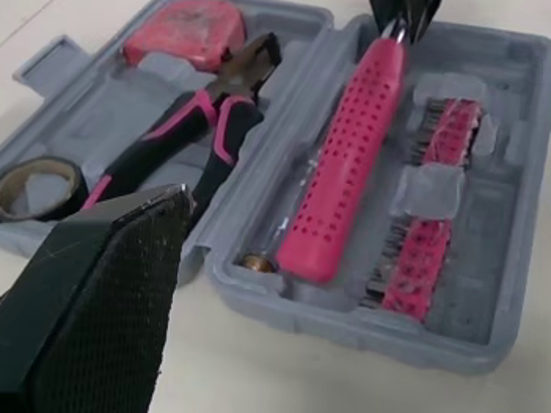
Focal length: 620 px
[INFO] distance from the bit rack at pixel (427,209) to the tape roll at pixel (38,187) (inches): 7
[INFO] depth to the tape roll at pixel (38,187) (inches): 12
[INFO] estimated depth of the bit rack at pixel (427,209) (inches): 10
